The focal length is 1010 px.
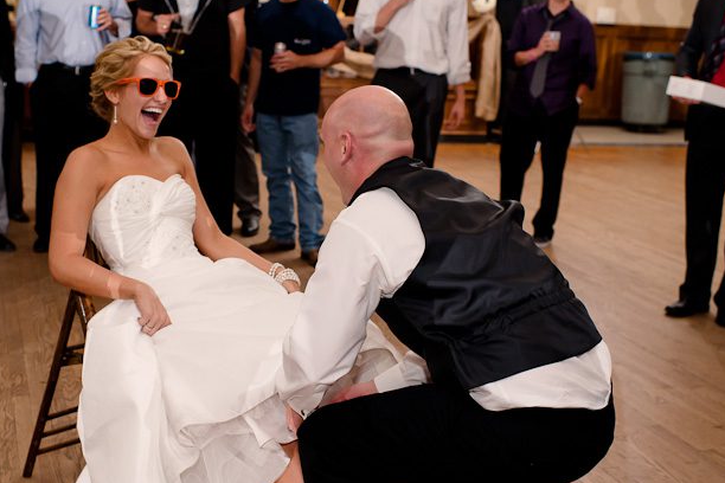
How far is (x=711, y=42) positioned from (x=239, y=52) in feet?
7.30

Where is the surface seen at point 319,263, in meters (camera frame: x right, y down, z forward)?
(-0.07, 0.04, 1.73)

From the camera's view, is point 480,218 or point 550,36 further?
point 550,36

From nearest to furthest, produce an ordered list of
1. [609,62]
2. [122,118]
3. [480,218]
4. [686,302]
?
1. [480,218]
2. [122,118]
3. [686,302]
4. [609,62]

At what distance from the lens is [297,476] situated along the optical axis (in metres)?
2.23

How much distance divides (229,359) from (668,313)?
2845mm

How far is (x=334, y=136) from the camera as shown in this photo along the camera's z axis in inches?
72.2

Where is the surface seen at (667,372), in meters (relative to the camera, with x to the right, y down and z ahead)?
(1.13, 0.49, 3.81)

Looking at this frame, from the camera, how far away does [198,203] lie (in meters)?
2.87

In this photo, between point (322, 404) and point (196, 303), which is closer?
point (322, 404)

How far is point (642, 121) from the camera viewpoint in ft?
37.8

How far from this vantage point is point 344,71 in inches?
411

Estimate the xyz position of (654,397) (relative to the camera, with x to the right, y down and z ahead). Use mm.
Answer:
(1011, 542, 3556)

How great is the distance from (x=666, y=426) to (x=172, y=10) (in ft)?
10.3

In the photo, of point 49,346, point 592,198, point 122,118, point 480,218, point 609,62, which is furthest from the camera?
point 609,62

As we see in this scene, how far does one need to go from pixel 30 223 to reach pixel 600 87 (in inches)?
310

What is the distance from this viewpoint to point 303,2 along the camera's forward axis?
524 cm

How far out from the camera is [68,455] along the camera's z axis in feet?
9.36

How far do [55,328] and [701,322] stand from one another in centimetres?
276

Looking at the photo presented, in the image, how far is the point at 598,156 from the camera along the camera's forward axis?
972cm

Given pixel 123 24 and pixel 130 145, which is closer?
pixel 130 145

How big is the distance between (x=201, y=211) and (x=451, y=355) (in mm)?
1351

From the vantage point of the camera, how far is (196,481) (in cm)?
221
